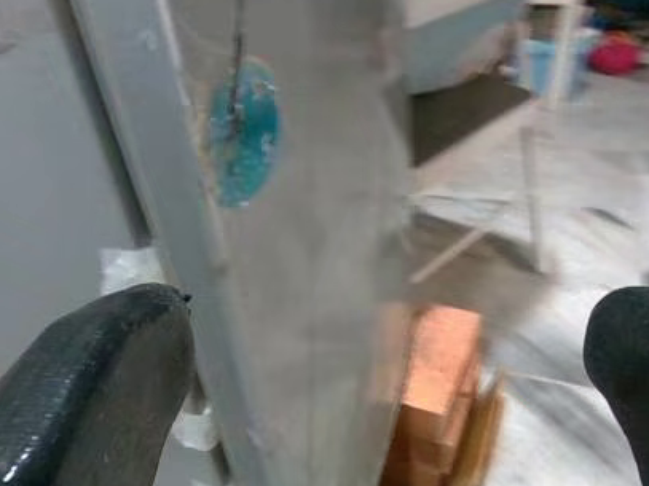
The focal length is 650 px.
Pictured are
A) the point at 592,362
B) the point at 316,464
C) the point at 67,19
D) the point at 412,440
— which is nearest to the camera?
the point at 592,362

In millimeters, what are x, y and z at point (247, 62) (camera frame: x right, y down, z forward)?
(-41, -98, 366)

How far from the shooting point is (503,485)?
93.9 cm

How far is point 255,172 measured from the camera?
0.384m

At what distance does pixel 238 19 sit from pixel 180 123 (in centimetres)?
7.8

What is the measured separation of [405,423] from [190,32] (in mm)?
666

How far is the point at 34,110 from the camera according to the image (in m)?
0.314

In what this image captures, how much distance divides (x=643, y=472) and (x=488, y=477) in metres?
0.941

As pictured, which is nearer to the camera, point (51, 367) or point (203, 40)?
point (51, 367)

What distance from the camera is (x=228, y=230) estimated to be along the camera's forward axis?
1.172ft

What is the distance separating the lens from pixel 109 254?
0.354 m

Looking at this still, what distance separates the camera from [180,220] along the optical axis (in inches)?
13.36

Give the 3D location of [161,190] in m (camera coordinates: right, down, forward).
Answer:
(-0.081, -0.026, 0.331)

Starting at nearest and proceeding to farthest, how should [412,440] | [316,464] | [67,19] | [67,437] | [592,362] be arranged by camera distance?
[67,437] < [592,362] < [67,19] < [316,464] < [412,440]

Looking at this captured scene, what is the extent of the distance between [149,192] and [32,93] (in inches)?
2.66

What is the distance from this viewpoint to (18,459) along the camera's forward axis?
0.200ft

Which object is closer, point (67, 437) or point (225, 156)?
point (67, 437)

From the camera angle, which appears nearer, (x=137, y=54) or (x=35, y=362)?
(x=35, y=362)

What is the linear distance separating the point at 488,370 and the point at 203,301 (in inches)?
33.91

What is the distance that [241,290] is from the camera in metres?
0.376

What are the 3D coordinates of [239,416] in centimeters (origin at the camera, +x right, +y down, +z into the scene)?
(-5.4, 11.3, 41.6)

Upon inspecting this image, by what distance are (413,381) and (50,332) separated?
831 millimetres

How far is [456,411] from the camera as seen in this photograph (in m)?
0.892
